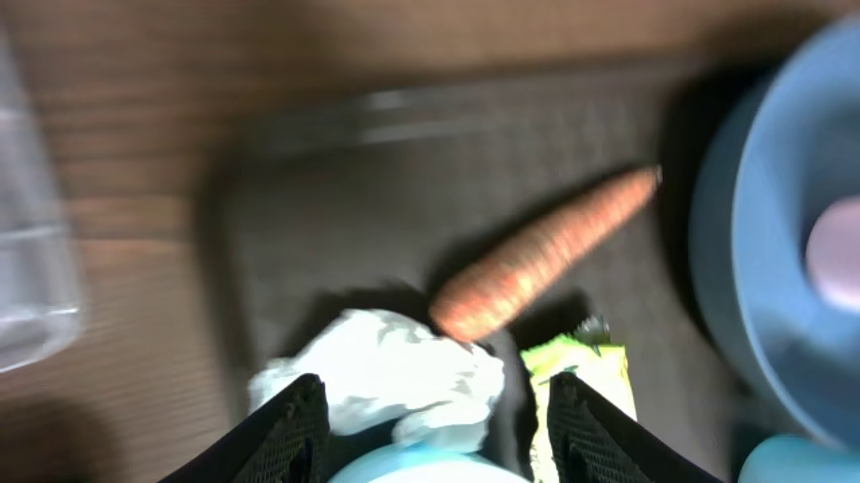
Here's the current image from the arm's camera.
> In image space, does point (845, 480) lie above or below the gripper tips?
below
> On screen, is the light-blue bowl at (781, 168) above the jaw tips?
yes
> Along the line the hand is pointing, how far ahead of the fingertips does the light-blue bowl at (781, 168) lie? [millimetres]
162
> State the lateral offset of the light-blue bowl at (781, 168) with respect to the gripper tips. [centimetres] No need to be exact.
19 to the right
